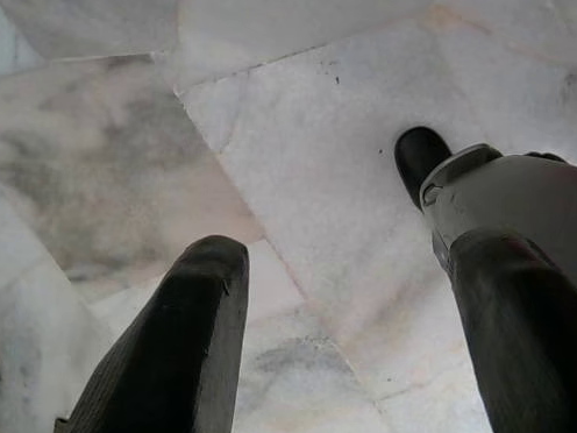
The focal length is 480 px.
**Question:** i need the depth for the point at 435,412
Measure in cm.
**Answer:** 66.6

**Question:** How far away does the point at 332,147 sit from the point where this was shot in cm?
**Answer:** 61.4

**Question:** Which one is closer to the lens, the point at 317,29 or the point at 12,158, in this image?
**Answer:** point at 317,29

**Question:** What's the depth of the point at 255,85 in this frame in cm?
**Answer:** 61.1

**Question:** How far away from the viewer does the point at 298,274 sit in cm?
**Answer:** 65.6

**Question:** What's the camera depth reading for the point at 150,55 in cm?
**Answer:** 62.3

